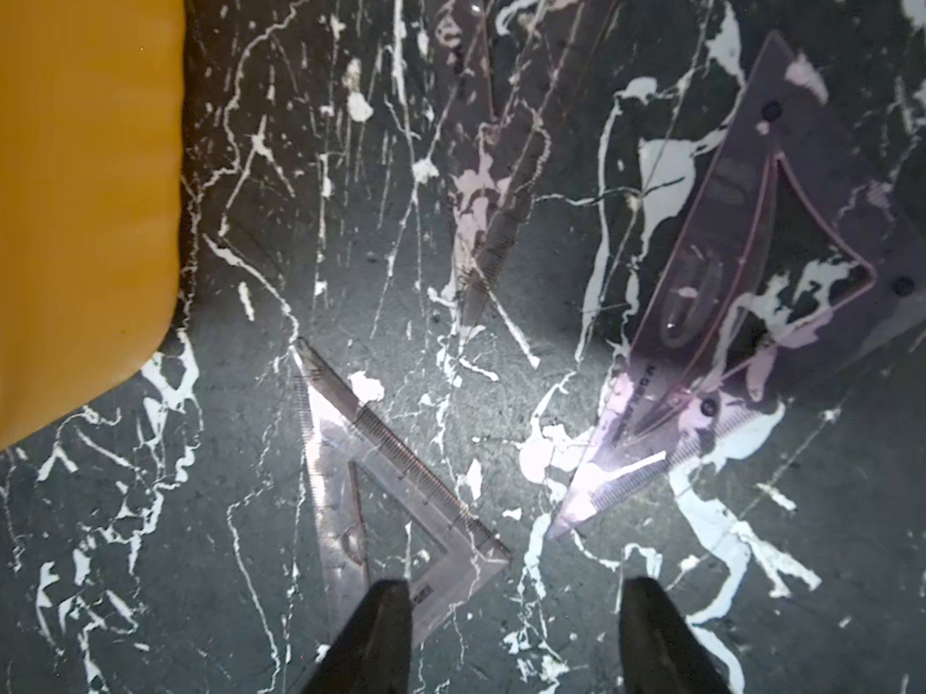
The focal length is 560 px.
[request] What is the fingertip distance to the set squares located at <842, 187>?
[reply] 0.106 m
[request] Relative to the gripper, how far over to the left or right is the box located at <68, 38>?
[reply] Left by 0.093 m
[request] How much further along its pointing direction must the tool tip go to reach the level of the box located at <68, 38>?
[reply] 0.061 m
[request] From the end effector's own viewpoint, up or down to point at the box located at <68, 38>?
[reply] Up
